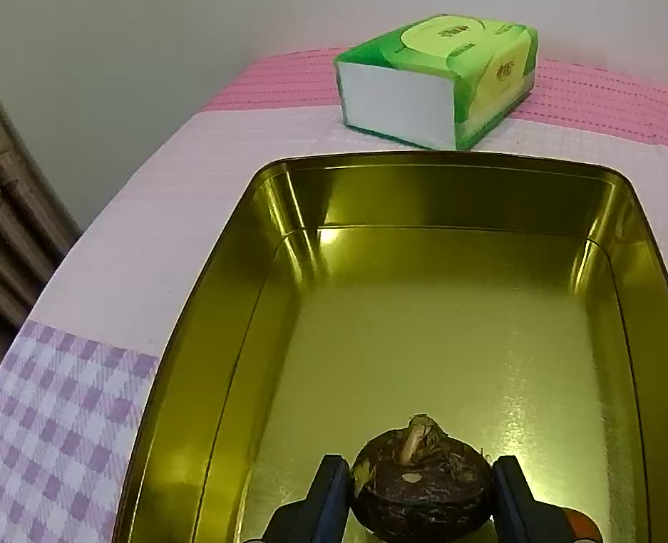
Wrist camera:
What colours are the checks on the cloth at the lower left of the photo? Purple and white
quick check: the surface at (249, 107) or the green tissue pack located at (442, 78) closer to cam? The green tissue pack located at (442, 78) is closer to the camera.
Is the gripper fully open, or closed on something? The gripper is closed on a dark, round object.
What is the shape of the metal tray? Rectangular with rounded corners
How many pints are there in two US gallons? 16 pints
